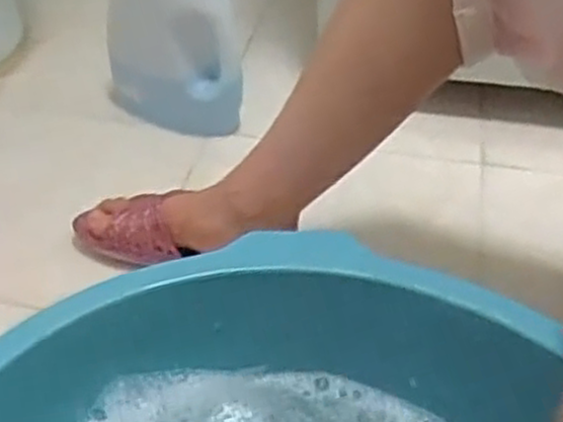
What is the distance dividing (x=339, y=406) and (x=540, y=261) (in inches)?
12.78

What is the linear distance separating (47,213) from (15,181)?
0.06m

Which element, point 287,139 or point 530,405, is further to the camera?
point 287,139

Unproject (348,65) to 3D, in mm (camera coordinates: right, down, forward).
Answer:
(46, -106, 564)

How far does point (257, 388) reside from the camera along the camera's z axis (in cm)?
47.6

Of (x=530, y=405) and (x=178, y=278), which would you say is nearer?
(x=178, y=278)

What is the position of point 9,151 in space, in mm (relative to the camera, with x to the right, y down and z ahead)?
(-321, -70, 863)

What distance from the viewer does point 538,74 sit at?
0.51 metres

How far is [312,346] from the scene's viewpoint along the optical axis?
477 mm

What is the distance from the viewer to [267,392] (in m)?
0.47

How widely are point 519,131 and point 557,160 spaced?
0.188ft

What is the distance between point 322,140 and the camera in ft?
1.98

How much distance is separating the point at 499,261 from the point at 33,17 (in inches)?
28.95

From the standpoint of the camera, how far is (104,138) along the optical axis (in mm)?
882

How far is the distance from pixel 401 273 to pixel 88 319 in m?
0.17

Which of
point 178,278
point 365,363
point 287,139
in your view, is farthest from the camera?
point 287,139

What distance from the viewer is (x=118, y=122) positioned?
90.1cm

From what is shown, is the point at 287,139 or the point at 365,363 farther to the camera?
the point at 287,139

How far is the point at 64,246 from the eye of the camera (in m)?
0.78

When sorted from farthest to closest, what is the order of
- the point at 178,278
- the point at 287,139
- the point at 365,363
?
the point at 287,139 > the point at 365,363 > the point at 178,278

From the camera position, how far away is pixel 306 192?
2.083 ft

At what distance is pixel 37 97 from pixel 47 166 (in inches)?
4.76

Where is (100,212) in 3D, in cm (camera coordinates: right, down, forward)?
(-17.6, 0.1, 72.0)
